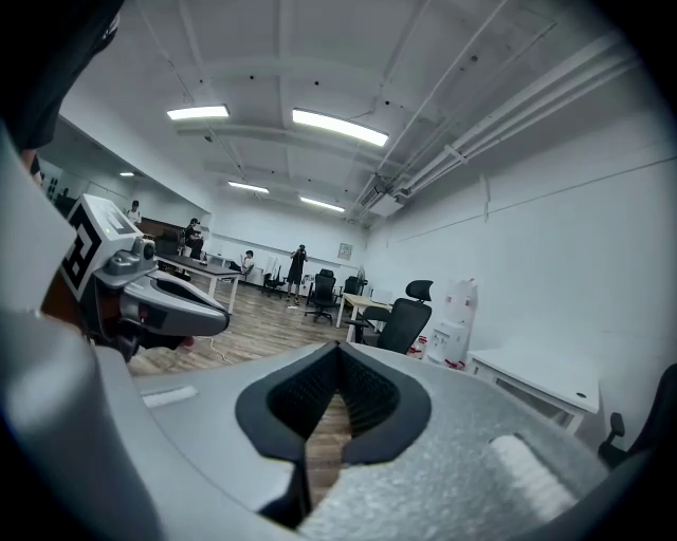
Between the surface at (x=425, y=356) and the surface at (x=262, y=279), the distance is 4846 mm.
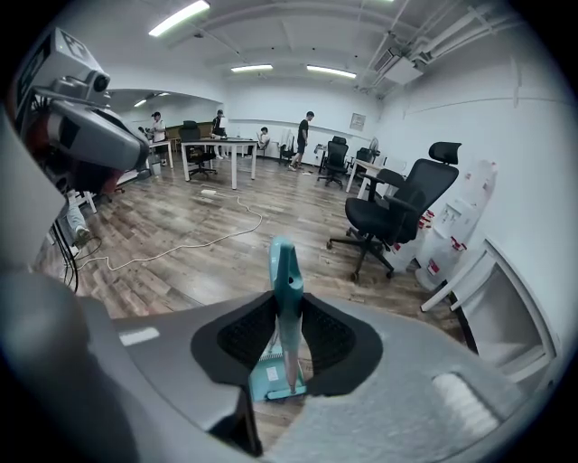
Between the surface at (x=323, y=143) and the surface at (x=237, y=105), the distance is 3465 mm.
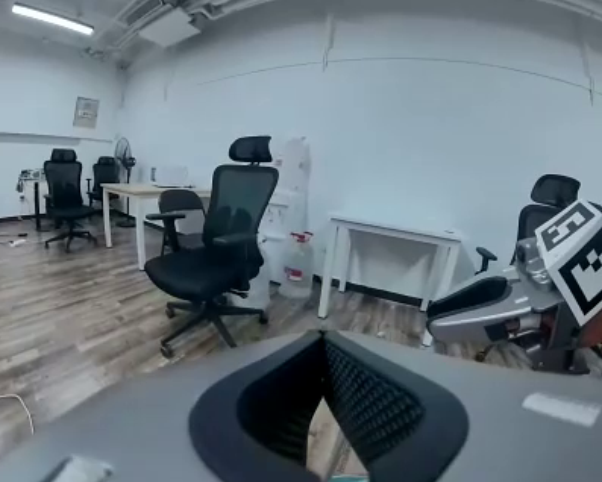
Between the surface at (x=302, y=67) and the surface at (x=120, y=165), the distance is 3171 mm.
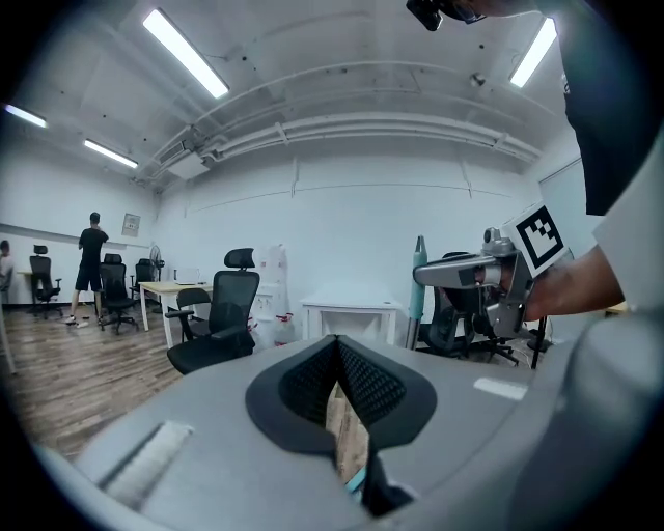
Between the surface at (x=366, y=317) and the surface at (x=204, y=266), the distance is 2673 mm.
